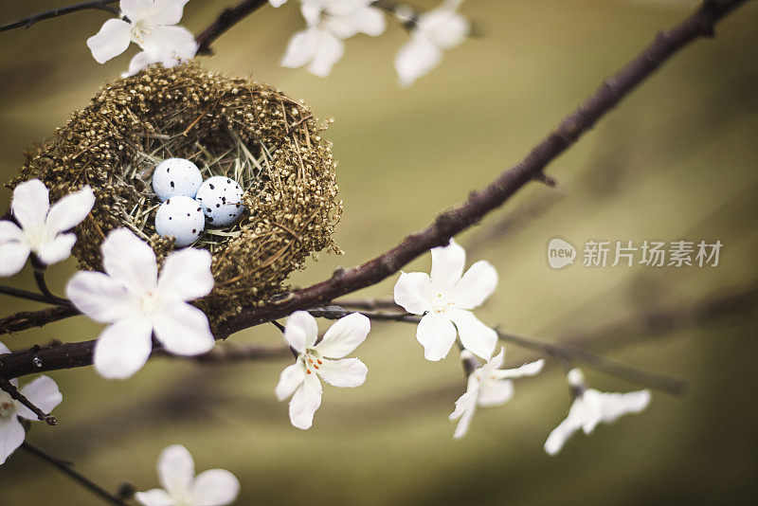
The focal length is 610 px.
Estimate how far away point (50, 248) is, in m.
0.148
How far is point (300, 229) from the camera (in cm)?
17.6
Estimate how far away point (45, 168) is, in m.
0.174
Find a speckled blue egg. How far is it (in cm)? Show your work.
Location: (180, 220)
Edge pixels: (158, 207), (202, 231)
Apparent size = √((202 − 158)² + (231 − 207)²) = 50 px
Physical size ≈ 1.6 cm
Distance from the camera = focal length × physical size ÷ apparent size = 610 × 1.6 ÷ 50 = 19.5 cm
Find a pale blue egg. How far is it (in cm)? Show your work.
Location: (176, 179)
Edge pixels: (153, 182), (202, 176)
Apparent size = √((202 − 153)² + (182 − 176)²) = 49 px
Physical size ≈ 1.7 cm
Distance from the camera = focal length × physical size ÷ apparent size = 610 × 1.7 ÷ 49 = 21.2 cm
